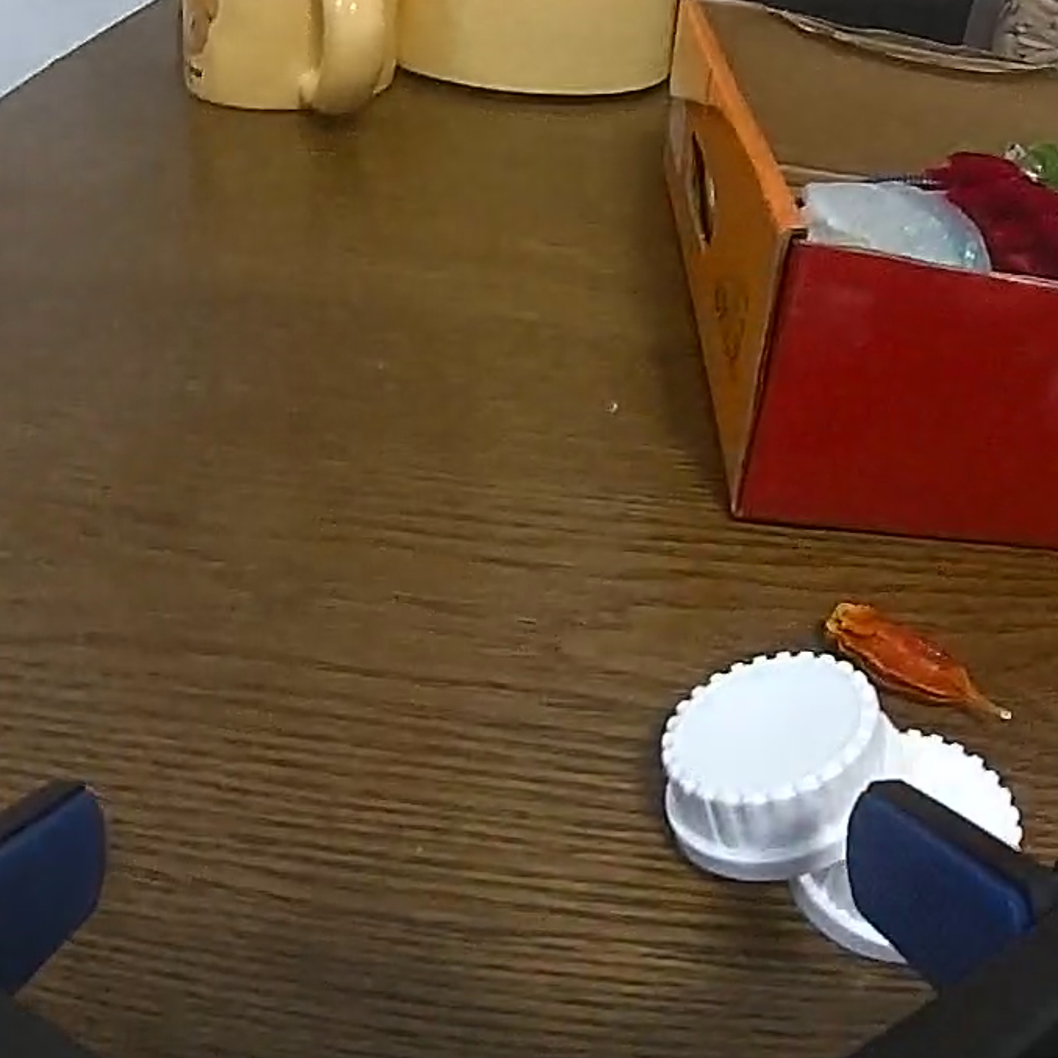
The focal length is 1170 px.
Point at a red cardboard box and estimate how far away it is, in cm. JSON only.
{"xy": [880, 394], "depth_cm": 23.7}
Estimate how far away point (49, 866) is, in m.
0.12
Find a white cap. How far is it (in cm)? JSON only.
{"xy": [768, 754], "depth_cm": 17.9}
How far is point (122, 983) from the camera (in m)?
0.17
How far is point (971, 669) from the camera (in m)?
0.23
